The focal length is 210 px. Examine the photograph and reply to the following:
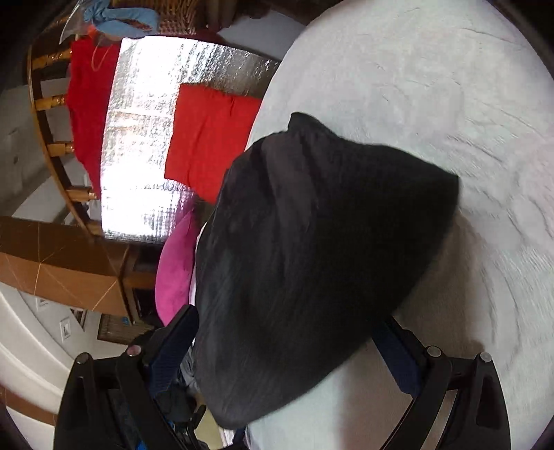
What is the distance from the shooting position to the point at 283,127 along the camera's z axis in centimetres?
27.1

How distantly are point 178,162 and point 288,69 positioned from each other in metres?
0.57

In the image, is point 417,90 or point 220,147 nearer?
point 417,90

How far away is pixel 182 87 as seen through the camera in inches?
22.23

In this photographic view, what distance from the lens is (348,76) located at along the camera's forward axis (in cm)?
15.0

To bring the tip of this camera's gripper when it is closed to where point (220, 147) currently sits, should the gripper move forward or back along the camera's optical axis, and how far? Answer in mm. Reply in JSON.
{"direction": "forward", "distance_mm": 471}

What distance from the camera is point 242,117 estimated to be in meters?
0.54

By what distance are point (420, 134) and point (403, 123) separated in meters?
0.02

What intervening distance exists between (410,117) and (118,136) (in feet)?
3.14

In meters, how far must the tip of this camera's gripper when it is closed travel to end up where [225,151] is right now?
0.59

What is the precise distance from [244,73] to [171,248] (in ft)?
2.29

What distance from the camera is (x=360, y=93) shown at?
0.14 meters

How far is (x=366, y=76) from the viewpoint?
130mm

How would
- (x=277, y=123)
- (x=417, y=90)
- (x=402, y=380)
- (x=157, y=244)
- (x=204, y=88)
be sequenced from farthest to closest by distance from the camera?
(x=157, y=244) → (x=204, y=88) → (x=277, y=123) → (x=417, y=90) → (x=402, y=380)

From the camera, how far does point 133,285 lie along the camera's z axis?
0.86m

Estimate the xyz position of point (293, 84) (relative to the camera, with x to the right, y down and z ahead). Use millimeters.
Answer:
(22, -245, 266)

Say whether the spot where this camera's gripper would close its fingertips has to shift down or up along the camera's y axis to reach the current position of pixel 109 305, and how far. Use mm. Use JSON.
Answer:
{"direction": "down", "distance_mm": 326}

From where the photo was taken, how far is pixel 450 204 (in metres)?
0.07

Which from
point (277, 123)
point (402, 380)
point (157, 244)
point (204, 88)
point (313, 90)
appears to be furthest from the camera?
point (157, 244)

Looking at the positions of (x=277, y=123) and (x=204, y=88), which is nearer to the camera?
(x=277, y=123)

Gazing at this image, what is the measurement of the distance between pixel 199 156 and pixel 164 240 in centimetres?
54.7

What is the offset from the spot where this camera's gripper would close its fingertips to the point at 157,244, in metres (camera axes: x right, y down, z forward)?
(-0.645, -0.022, 0.861)

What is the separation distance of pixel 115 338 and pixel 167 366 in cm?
464.1

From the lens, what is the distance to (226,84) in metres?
0.62

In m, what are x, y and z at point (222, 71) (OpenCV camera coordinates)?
(-0.212, -0.628, 0.575)

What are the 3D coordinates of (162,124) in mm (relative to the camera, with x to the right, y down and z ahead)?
(-460, -460, 648)
